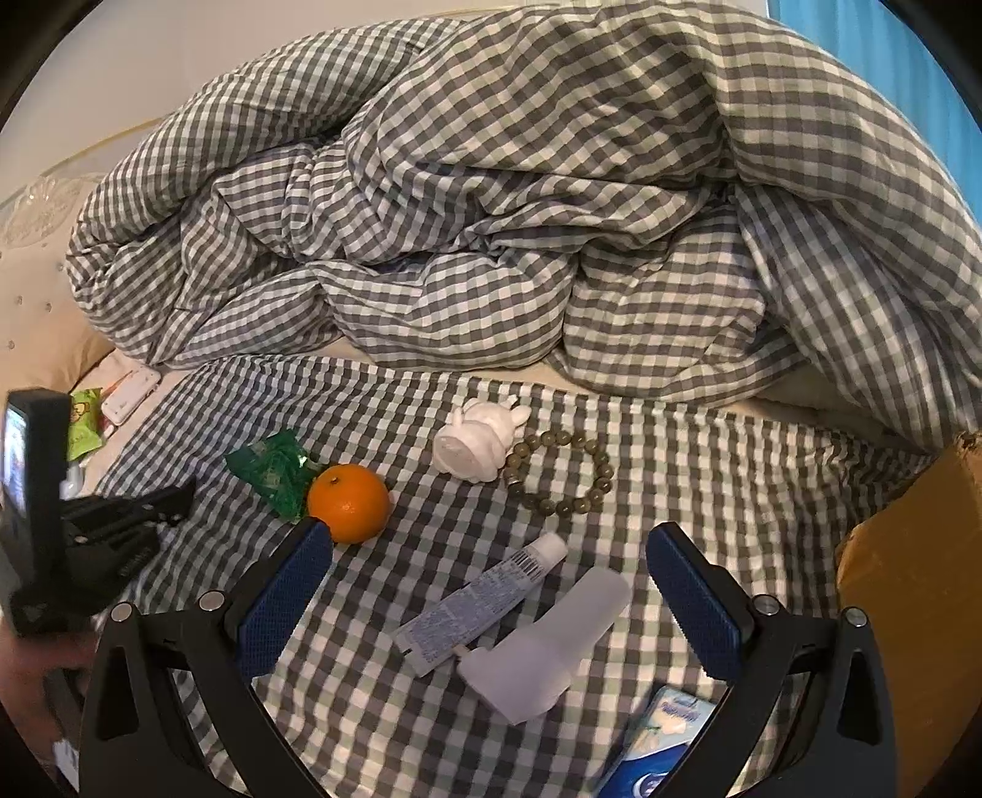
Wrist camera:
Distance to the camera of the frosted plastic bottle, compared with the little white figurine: closer.
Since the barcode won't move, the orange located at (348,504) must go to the right in the image to meet it.
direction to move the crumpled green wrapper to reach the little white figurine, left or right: right
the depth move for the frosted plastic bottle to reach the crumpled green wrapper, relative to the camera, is farther
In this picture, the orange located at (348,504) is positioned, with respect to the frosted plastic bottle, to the left.
